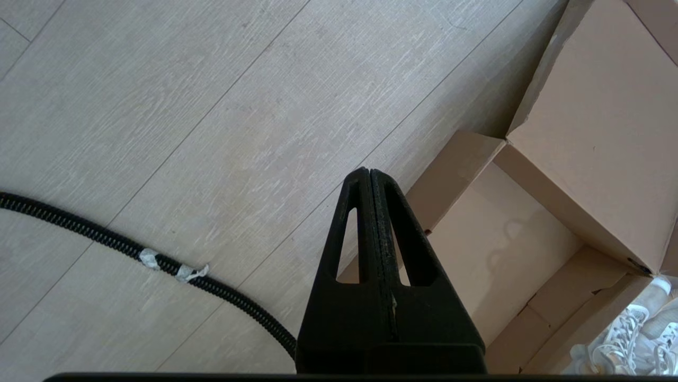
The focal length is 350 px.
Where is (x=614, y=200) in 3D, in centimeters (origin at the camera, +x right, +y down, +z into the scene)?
(36.5, 0.4, 45.1)

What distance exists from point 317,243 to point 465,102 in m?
0.30

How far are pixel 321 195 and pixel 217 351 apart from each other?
338 mm

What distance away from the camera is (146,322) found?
22.23 inches

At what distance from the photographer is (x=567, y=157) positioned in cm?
41.4

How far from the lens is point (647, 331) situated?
619 millimetres

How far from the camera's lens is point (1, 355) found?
1.823ft

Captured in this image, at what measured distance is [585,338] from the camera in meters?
0.52

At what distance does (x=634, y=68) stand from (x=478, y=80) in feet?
0.63

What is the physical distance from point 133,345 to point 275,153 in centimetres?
41.4

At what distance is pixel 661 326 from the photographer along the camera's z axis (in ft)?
2.07

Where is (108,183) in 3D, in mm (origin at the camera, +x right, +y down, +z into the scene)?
(-329, -20, 484)

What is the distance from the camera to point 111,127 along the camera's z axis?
0.46 meters

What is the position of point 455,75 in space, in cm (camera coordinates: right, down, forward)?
(16.1, -16.9, 47.5)

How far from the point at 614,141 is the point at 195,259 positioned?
611 mm

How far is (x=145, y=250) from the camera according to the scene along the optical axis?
50.6 centimetres

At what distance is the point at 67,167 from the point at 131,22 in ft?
0.72

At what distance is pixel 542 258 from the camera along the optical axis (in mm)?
591
